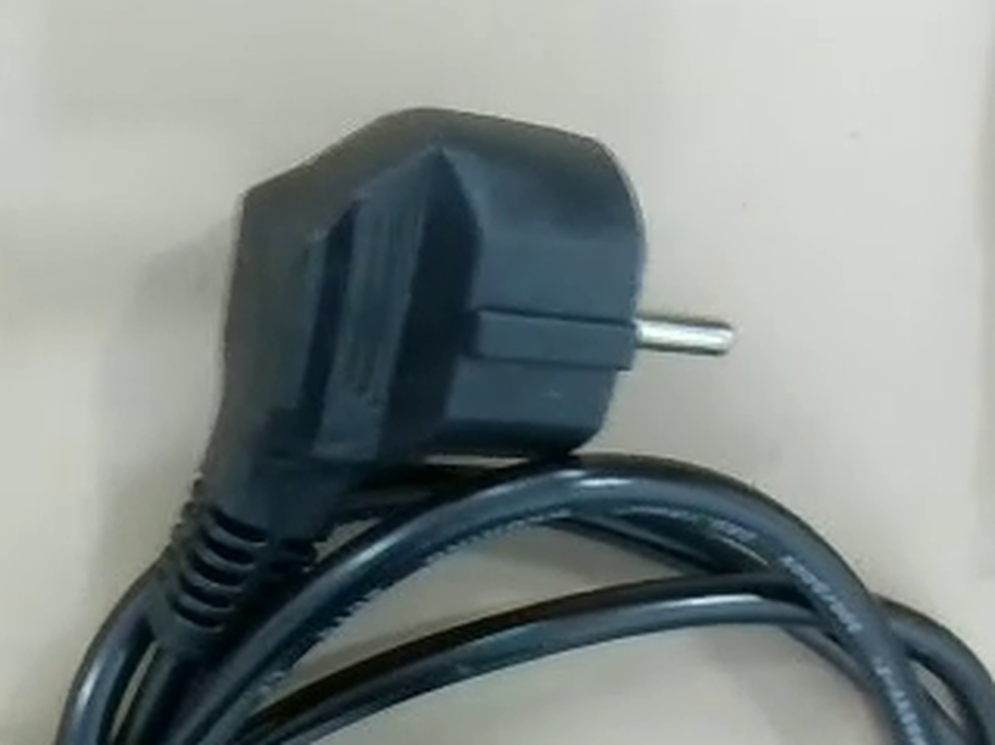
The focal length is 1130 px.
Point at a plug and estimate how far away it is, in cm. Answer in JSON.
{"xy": [438, 275], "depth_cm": 10.7}
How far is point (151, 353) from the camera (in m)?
0.141
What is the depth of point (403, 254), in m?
0.107
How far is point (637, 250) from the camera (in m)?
0.110
